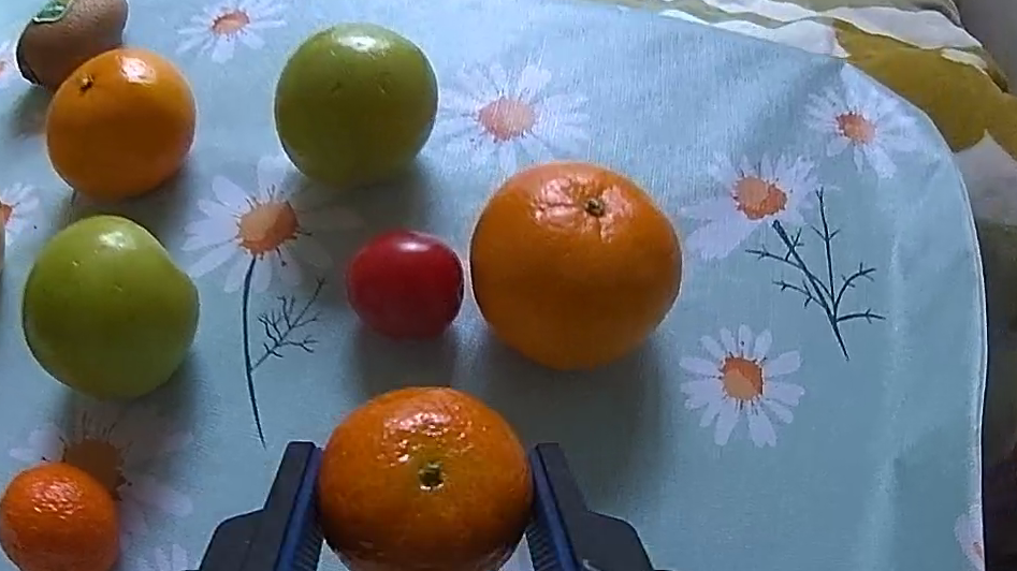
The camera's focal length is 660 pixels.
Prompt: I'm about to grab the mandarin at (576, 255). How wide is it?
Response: Around 2.2 inches

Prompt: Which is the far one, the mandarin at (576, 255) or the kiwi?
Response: The kiwi

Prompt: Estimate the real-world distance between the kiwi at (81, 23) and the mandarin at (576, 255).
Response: Around 10.0 inches

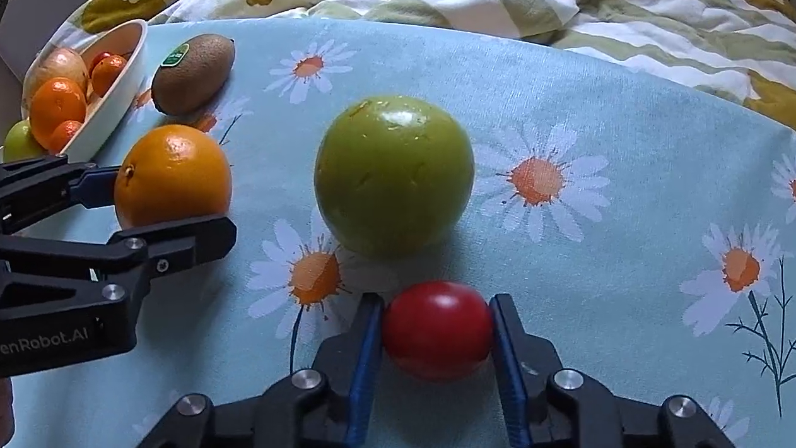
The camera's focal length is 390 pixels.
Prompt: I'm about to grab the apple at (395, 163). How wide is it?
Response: Around 2.0 inches

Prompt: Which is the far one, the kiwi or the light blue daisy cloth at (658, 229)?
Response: The kiwi

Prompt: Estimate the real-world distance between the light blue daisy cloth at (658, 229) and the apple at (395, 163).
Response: Around 4.3 inches

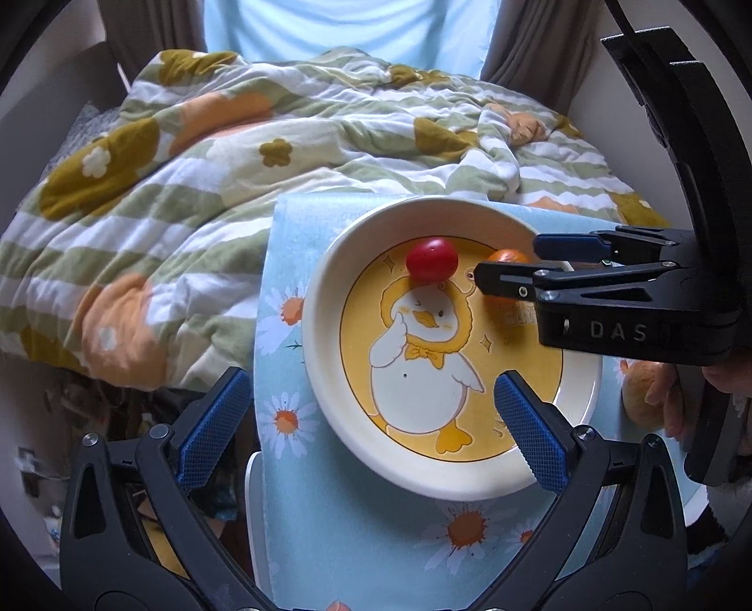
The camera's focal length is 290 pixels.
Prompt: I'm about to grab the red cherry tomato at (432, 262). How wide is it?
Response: Around 1.4 inches

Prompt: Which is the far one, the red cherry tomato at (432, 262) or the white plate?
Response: The red cherry tomato

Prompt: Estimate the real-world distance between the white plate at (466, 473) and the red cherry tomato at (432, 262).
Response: Around 5.2 inches

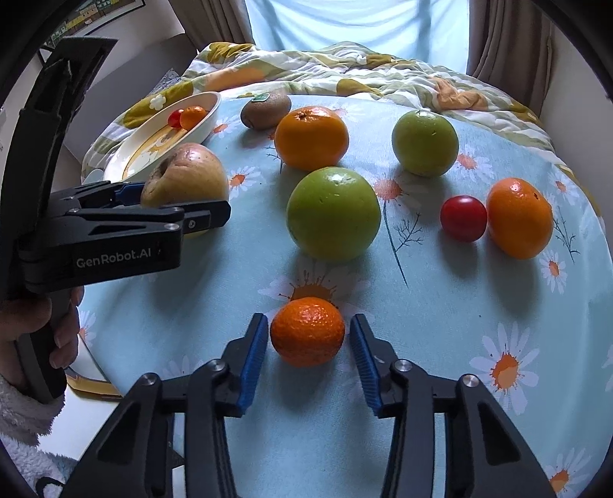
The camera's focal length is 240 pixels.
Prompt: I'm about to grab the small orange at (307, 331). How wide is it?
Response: Around 1.4 inches

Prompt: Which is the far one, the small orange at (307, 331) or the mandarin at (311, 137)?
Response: The mandarin

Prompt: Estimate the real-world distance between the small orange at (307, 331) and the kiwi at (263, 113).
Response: Around 8.6 inches

